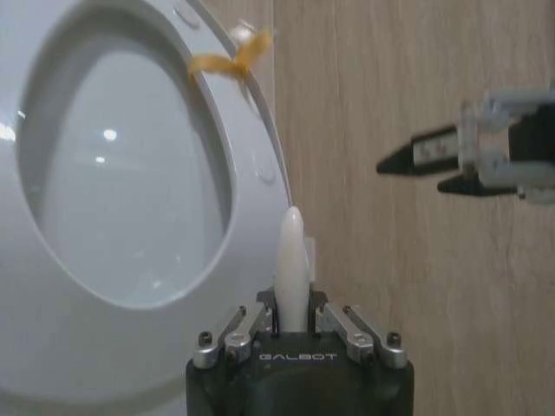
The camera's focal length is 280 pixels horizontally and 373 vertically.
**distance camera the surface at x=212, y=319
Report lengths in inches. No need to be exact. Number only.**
12

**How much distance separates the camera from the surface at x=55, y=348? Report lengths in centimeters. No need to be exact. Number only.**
22

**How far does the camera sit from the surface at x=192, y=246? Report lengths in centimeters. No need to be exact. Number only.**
36

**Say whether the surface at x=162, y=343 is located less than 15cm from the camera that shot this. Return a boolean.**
false

